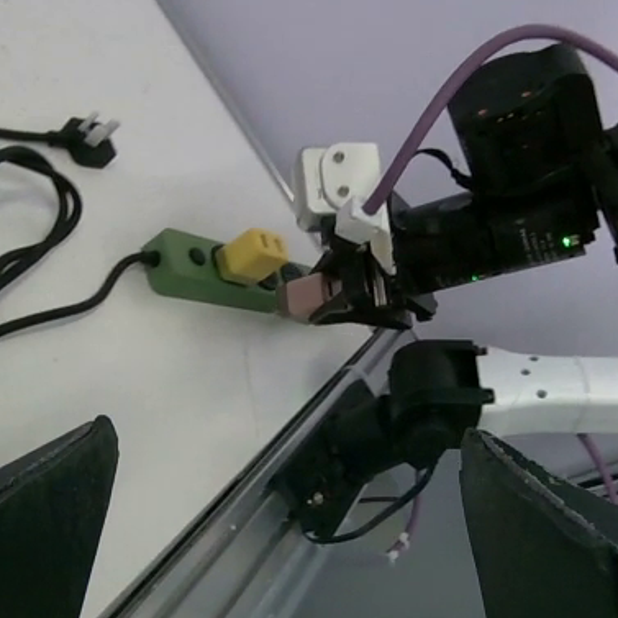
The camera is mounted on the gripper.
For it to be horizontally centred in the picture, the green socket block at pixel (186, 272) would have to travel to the right.
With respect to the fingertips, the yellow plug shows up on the left side of the frame.
